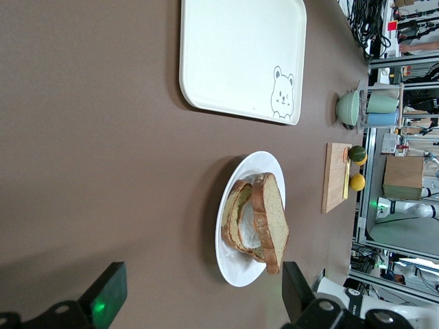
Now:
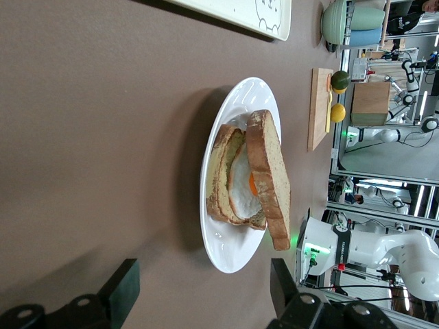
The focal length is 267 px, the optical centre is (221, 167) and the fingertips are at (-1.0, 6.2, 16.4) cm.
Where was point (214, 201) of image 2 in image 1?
[227, 229]
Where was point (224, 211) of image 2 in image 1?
[233, 238]
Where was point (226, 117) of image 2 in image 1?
[240, 175]
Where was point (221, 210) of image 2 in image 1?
[231, 236]
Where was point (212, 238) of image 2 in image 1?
[223, 257]
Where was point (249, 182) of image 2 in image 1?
[253, 221]
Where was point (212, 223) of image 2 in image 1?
[225, 247]
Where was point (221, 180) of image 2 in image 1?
[233, 216]
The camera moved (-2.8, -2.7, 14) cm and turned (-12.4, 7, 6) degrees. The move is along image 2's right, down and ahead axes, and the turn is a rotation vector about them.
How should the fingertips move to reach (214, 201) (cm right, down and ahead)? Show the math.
Match in image 1: (227, 229)
Lens distortion: small
With the camera's turn undone = (227, 229) rotated by (12.4, -7, -6) degrees = (198, 171)
Parallax in y = 171 − 201 = -30 px
Pixels from centre = 171 − 167 = 4 px
Depth = (focal length × move down − pixels from centre × move ahead) / parallax = (267 × (-2.7) − 4 × 14) / (-30) = (-720.9 − 56) / (-30) = -776.9 / (-30) = 25.9 cm
Right of the camera = (x − centre x) × depth / focal length = (214 − 221) × 25.9 / 267 = -0.7 cm
Down from the camera = (y − centre y) × depth / focal length = (201 − 167) × 25.9 / 267 = 3.3 cm
From the fingertips = (right, down, depth) − fingertips = (-0.7, 3.3, 25.9) − (-1.0, 6.2, 16.4) = (0.3, -2.9, 9.5) cm
If I closed now, would that point be between the fingertips? no
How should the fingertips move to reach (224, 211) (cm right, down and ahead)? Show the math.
Match in image 1: (233, 238)
Lens distortion: small
With the camera's turn undone = (233, 238) rotated by (12.4, -7, -6) degrees = (205, 179)
Parallax in y = 179 − 211 = -32 px
Pixels from centre = 179 − 167 = 12 px
Depth = (focal length × move down − pixels from centre × move ahead) / parallax = (267 × (-2.7) − 12 × 14) / (-32) = (-720.9 − 168) / (-32) = -888.9 / (-32) = 27.8 cm
Right of the camera = (x − centre x) × depth / focal length = (224 − 221) × 27.8 / 267 = 0.3 cm
Down from the camera = (y − centre y) × depth / focal length = (211 − 167) × 27.8 / 267 = 4.6 cm
From the fingertips = (right, down, depth) − fingertips = (0.3, 4.6, 27.8) − (-1.0, 6.2, 16.4) = (1.3, -1.6, 11.4) cm
If I closed now, would that point be between the fingertips? no
